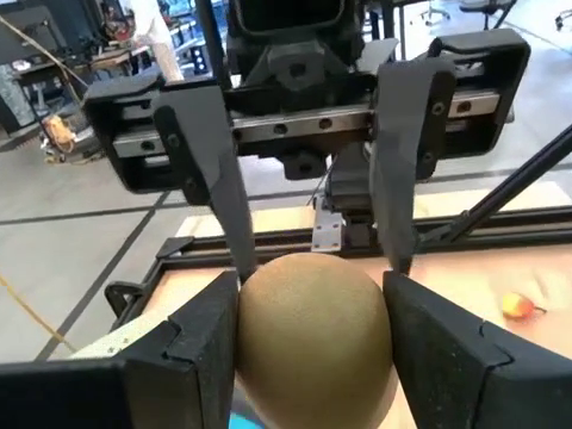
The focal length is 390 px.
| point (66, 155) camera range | 4312 mm. |
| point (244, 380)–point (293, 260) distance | 31 mm. |
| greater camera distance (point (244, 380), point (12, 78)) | Point (12, 78). |
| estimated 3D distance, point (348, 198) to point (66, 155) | 4581 mm. |
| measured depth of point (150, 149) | 179 mm. |
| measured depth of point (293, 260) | 97 mm. |
